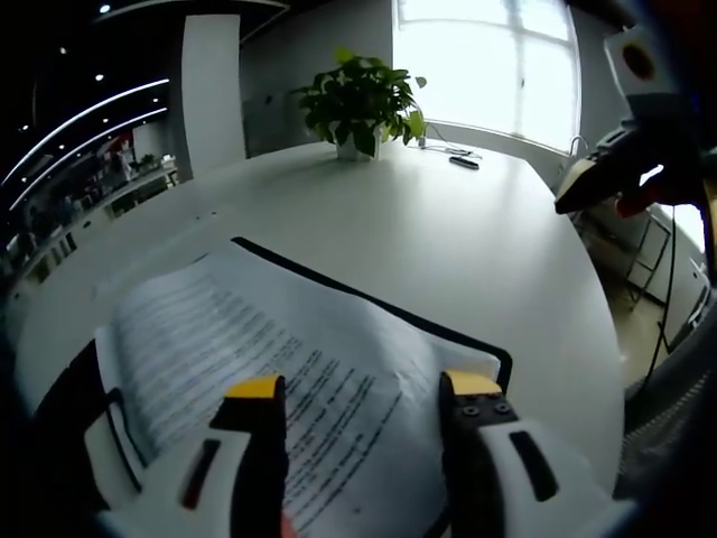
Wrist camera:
Estimate the camera's range to the surface at <350, 283>. Answer: Approximately 0.203 m.
Find the distance between the surface at <480, 331> and the camera. Answer: Approximately 0.155 m.
which is nearer, the surface at <263, 95> or the surface at <354, 234> Answer: The surface at <354, 234>.
